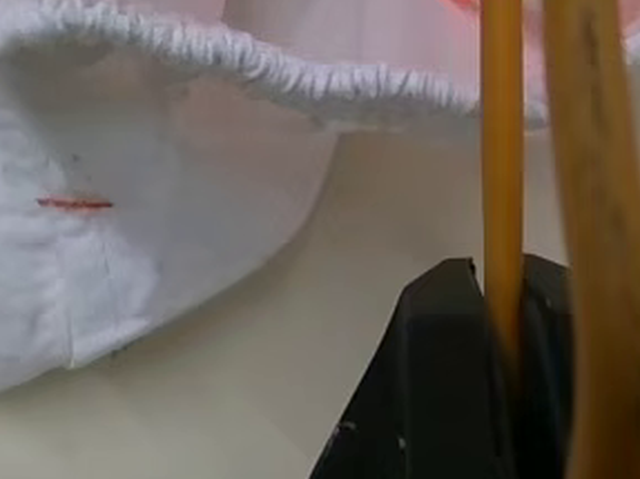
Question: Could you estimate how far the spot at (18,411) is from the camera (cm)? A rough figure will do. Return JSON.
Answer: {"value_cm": 15}

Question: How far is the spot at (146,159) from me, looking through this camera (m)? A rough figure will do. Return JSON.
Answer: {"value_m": 0.14}

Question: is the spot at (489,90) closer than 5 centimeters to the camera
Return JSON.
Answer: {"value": false}

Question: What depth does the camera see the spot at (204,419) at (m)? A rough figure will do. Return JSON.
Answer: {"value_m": 0.15}

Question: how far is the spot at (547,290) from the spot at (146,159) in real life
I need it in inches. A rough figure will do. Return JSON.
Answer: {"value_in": 3}

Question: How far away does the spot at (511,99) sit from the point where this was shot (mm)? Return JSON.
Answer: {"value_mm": 75}

